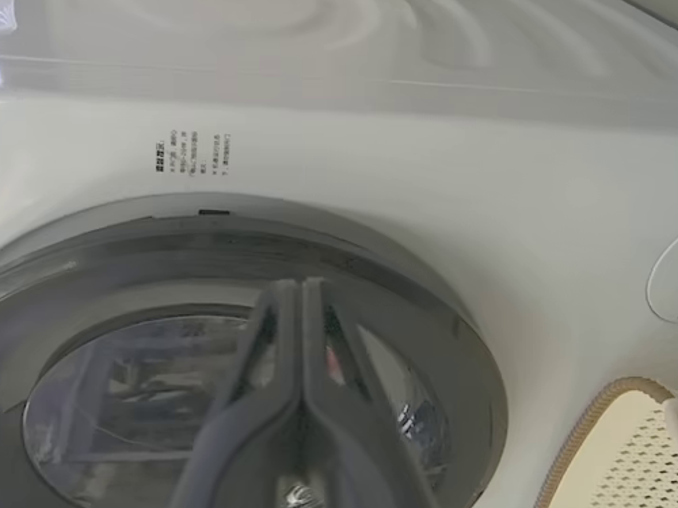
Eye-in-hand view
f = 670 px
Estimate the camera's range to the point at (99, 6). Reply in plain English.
Somewhere near 451 mm.
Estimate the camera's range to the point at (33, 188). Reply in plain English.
Somewhere near 381 mm.
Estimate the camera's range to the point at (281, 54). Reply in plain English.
Somewhere near 425 mm.
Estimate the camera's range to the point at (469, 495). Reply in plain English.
Somewhere near 580 mm.
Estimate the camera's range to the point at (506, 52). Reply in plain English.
Somewhere near 479 mm.
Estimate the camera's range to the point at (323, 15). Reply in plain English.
Somewhere near 492 mm.
